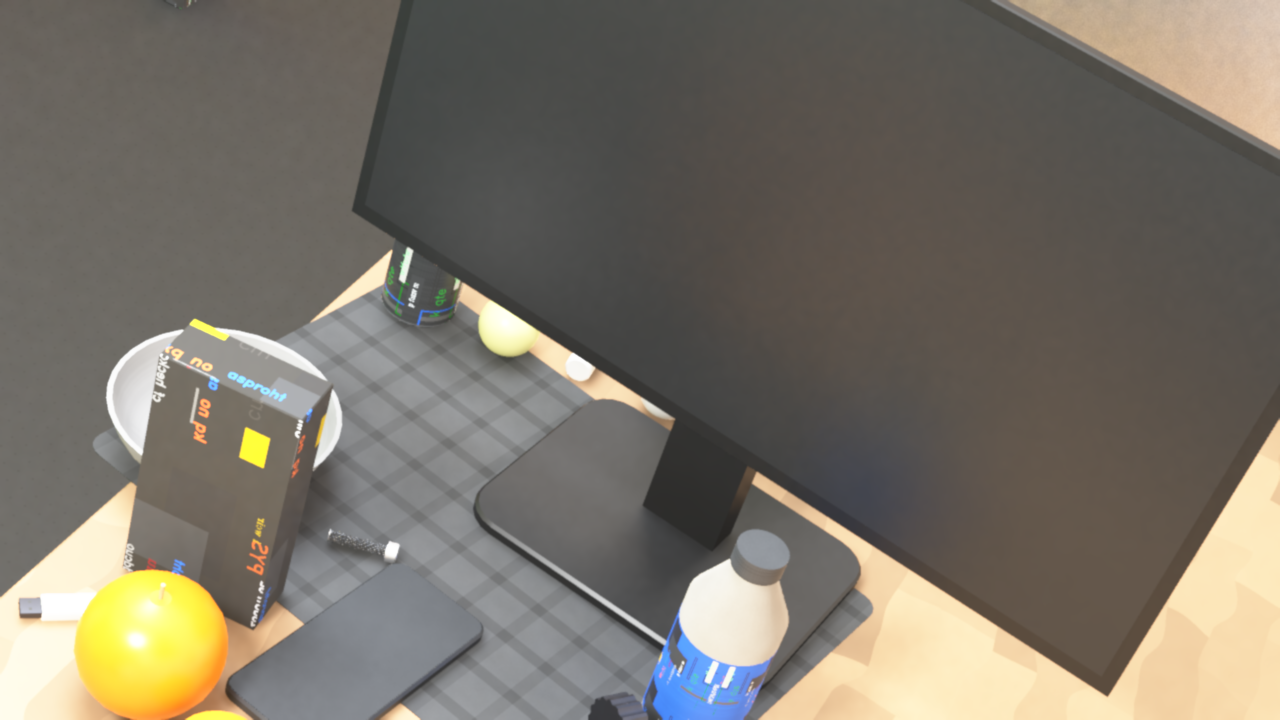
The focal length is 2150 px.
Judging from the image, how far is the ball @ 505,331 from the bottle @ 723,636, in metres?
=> 0.35
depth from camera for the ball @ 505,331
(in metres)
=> 1.45
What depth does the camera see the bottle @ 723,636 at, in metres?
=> 1.17
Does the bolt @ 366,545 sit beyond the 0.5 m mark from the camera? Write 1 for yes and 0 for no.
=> 1
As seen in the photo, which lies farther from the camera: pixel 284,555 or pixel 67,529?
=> pixel 67,529
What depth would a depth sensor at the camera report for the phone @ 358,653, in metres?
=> 1.23
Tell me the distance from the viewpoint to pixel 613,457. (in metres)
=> 1.41
